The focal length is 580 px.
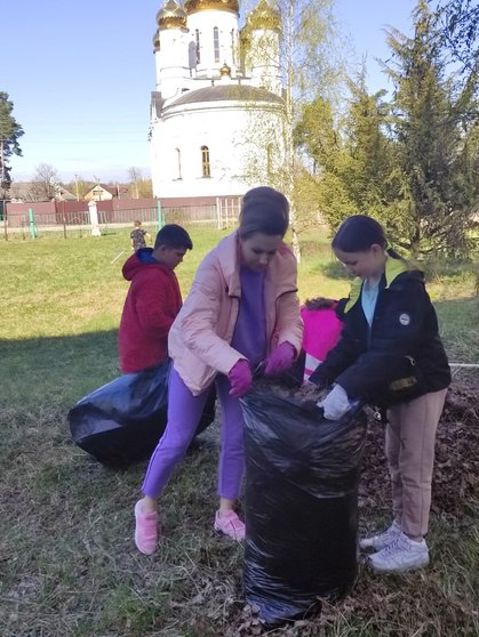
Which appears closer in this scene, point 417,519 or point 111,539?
point 417,519

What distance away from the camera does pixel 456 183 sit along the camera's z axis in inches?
373

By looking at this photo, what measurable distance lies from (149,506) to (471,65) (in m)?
3.27

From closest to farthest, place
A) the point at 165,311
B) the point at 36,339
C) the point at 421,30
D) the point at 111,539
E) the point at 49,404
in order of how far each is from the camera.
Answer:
1. the point at 111,539
2. the point at 165,311
3. the point at 49,404
4. the point at 36,339
5. the point at 421,30

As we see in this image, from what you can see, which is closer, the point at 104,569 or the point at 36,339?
the point at 104,569

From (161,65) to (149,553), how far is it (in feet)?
148

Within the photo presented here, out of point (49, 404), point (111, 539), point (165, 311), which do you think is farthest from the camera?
point (49, 404)

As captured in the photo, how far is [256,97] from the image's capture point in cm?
1281

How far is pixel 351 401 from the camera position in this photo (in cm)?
185

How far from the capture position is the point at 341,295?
9.63 metres

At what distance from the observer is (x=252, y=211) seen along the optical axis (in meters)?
2.01

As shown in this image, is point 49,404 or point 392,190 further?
point 392,190

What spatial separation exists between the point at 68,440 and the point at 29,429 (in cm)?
37

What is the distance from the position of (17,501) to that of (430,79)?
29.1 feet

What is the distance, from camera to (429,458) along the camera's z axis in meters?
2.10

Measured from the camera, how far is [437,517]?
97.8 inches

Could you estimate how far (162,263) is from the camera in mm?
3075

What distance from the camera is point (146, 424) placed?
118 inches

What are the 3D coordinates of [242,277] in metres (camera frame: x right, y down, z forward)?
(0.01, -0.15, 2.20)

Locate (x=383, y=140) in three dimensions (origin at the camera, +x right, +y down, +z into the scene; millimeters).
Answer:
(2562, -3162, 10282)

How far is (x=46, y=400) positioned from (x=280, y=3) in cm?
1083

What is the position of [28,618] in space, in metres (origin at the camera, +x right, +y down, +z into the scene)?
(-0.76, 1.07, 2.10)

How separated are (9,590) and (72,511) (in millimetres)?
573
